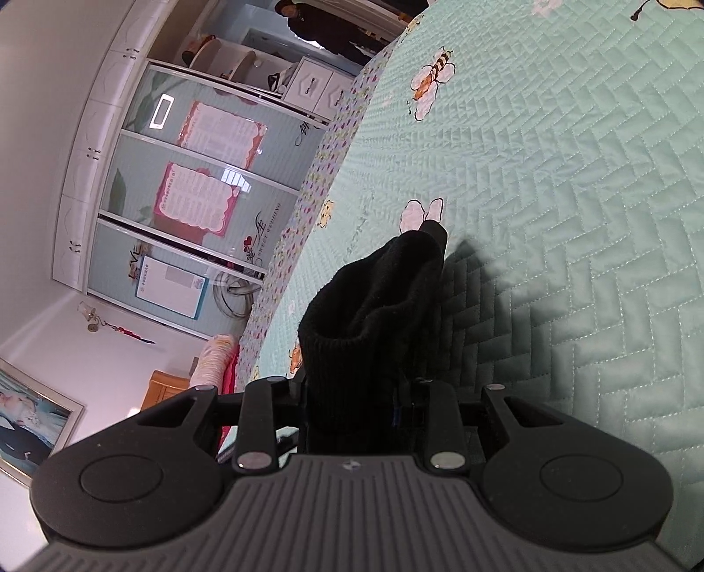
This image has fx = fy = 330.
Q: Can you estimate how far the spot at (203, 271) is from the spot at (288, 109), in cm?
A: 141.7
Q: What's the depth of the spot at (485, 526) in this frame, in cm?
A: 3.8
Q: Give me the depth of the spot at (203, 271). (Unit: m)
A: 2.453
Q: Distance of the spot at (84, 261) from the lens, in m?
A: 2.136
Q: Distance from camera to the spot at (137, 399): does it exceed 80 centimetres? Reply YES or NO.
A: YES
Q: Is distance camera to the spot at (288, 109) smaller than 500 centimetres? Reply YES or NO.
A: YES
